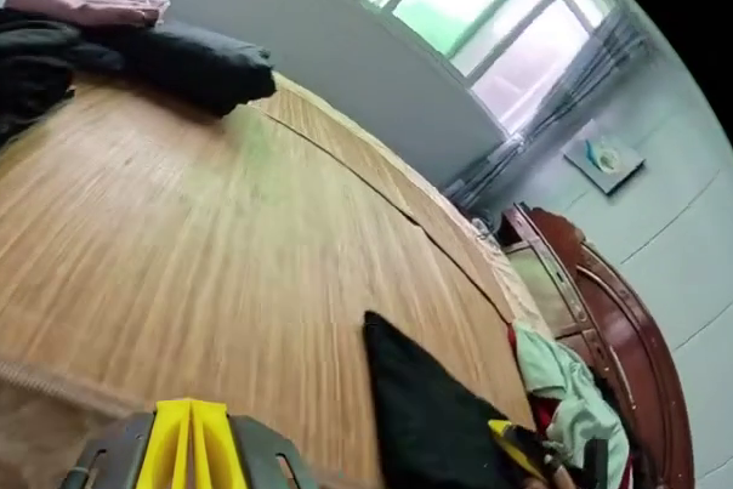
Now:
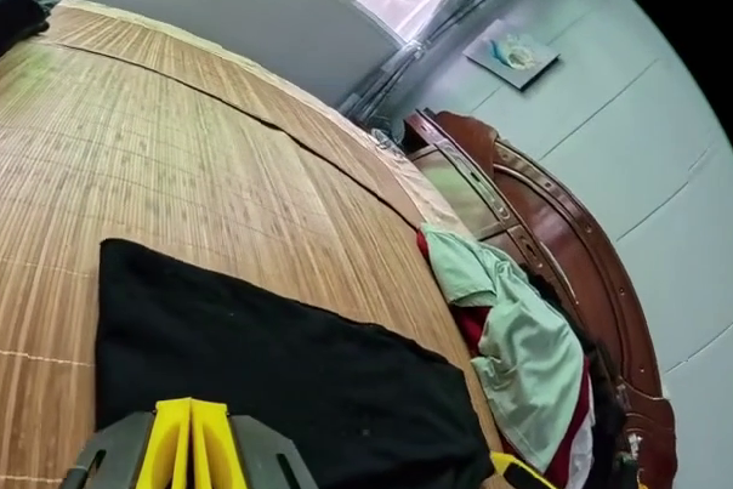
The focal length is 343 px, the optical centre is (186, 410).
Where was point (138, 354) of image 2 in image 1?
[388, 382]
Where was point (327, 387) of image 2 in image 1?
[462, 430]
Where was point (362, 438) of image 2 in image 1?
[479, 468]
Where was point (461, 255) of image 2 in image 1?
[542, 352]
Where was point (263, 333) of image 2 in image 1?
[435, 387]
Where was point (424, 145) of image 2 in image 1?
[517, 239]
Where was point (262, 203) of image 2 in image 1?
[417, 291]
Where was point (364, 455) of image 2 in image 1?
[480, 478]
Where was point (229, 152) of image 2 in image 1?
[393, 243]
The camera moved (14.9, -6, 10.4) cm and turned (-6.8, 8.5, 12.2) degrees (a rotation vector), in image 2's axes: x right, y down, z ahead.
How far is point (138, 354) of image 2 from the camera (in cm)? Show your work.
In image 1: (388, 382)
Lens distortion: too large to triangulate
Depth ≈ 18.2 cm
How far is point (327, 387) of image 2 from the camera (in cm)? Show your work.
In image 1: (462, 430)
Lens distortion: too large to triangulate
Depth ≈ 24.5 cm
